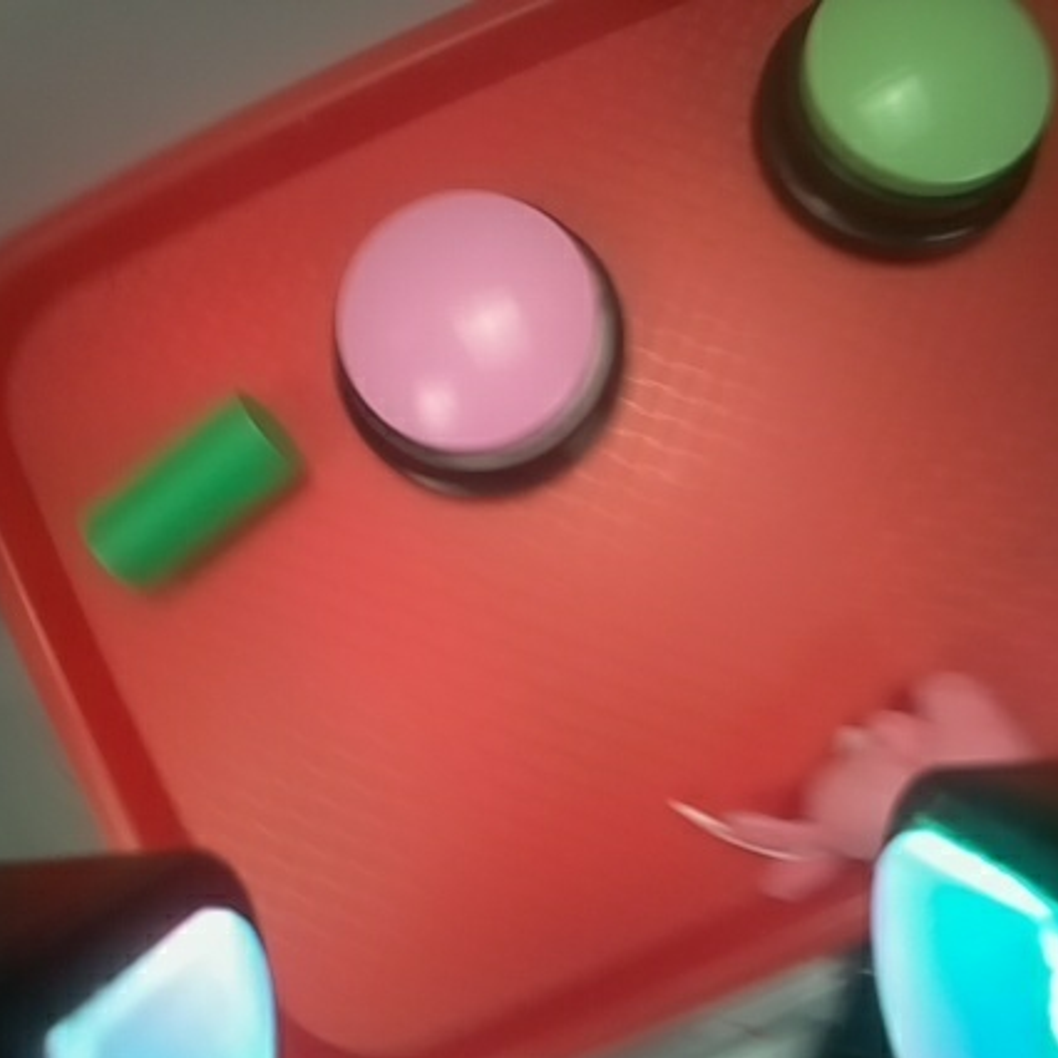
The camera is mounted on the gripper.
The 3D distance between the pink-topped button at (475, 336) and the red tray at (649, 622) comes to 99 millimeters.
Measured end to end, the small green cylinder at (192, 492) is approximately 67 millimeters.
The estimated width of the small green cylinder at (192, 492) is 31 millimeters.
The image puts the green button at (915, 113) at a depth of 214 millimeters.
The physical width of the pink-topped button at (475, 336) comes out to 75 millimeters.
